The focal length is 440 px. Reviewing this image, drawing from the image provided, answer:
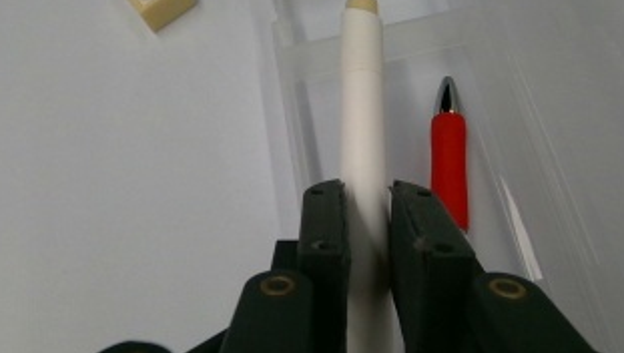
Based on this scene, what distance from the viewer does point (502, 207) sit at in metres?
0.137

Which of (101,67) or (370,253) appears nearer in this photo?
(370,253)

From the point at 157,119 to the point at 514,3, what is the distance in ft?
0.471

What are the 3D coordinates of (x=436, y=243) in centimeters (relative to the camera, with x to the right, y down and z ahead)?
(2.0, 1.1, 7.0)

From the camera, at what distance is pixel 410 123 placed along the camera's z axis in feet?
0.501

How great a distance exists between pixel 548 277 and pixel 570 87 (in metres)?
0.068

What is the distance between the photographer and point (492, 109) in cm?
14.9

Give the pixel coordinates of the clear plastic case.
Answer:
(540, 75)

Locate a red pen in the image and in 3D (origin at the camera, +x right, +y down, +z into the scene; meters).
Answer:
(448,169), at (0.042, -0.002, 0.132)

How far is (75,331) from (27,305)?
0.022m

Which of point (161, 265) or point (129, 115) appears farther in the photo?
point (129, 115)

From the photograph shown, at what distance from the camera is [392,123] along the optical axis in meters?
0.154

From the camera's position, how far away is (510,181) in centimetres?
13.9

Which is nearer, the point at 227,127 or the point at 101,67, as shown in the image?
the point at 227,127

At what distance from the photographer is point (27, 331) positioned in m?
0.147

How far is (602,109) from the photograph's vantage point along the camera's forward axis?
5.67 inches

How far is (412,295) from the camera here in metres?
0.072

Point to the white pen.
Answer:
[362,115]

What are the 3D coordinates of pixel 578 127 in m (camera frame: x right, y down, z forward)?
(0.089, -0.016, 0.143)

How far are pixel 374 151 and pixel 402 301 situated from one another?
32 millimetres
